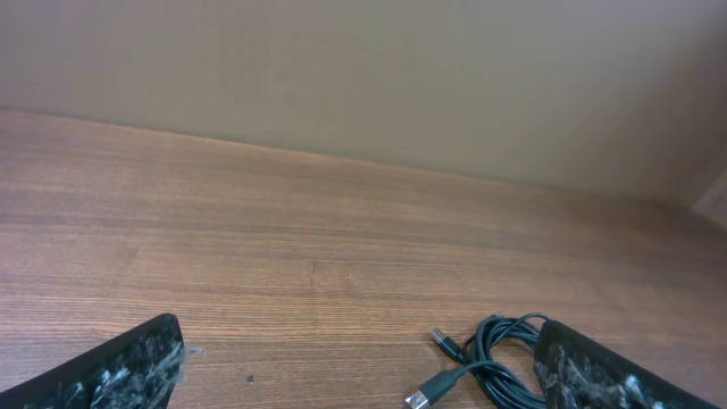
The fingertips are 6.8 inches off the table.
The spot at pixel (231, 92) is 2.8 inches above the table.
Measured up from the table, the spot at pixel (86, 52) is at 3.6 inches.
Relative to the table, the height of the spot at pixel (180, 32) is 5.6 inches.
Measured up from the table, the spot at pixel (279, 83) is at 3.9 inches.
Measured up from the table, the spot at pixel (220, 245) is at 0.0 inches.
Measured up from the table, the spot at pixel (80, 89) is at 1.6 inches.
